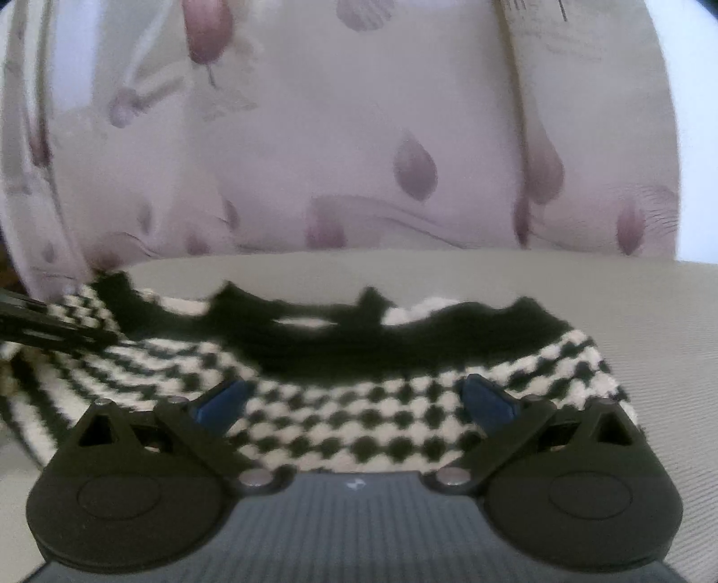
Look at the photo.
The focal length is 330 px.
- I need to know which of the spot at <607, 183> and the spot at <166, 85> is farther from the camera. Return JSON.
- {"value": "spot at <166, 85>"}
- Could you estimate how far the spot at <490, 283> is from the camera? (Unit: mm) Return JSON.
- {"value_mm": 308}
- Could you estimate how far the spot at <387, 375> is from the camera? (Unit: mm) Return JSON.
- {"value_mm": 174}
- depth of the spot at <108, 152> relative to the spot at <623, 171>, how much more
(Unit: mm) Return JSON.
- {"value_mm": 184}
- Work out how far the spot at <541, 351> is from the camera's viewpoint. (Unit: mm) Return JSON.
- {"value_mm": 156}
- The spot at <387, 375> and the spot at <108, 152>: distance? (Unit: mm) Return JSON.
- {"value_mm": 658}
